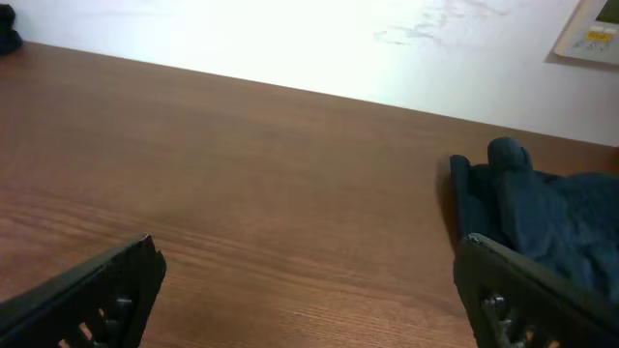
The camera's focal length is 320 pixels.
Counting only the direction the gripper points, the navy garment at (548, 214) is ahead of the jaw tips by 0.185 m.
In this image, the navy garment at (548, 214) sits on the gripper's right.
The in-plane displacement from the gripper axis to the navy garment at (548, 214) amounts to 0.231 m to the right and 0.088 m down.
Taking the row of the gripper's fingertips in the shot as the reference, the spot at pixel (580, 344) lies below it.
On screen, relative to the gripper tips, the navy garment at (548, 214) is higher.
